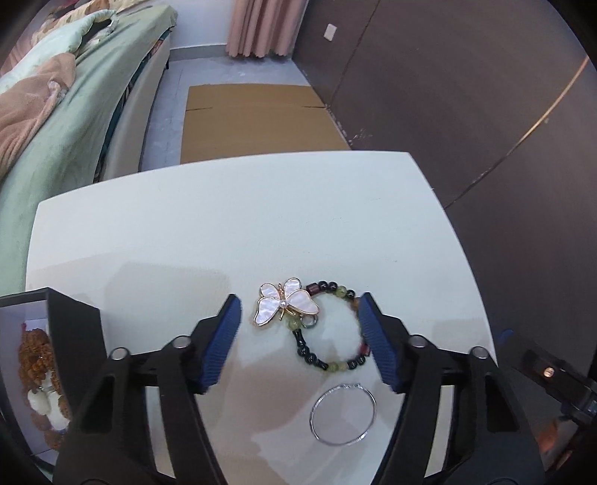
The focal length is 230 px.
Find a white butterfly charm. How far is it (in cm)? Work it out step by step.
Location: (291, 299)
Endpoints: (257, 305), (309, 295)
Size in the image = √((309 - 257)² + (305 - 295)²) = 53 px
Physical size ≈ 3.5 cm
Distance from the camera = focal length · physical size / size in the image = 230 · 3.5 / 53 = 15.2 cm
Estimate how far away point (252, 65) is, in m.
1.123
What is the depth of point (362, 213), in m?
0.200
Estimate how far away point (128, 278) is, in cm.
12.6
